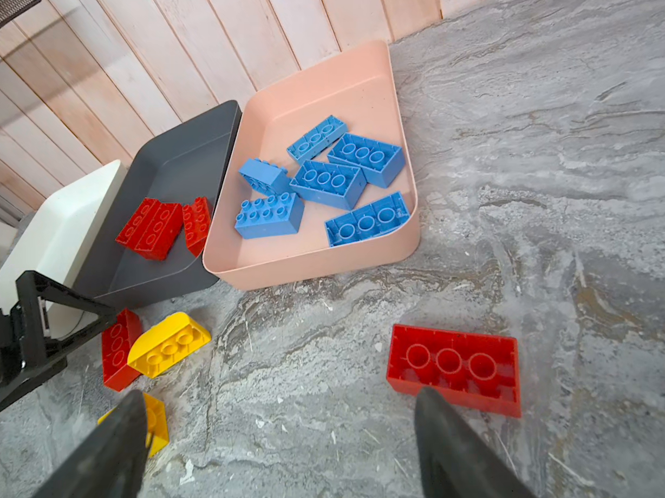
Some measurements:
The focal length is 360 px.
Which way should the gripper move sideways to back away from the red lego at (x=464, y=364), right or left, from the camera's view?
=> Left
Starting at the middle of the photo, does the path to the red lego at (x=464, y=364) head away from or towards the left border?
=> Away from
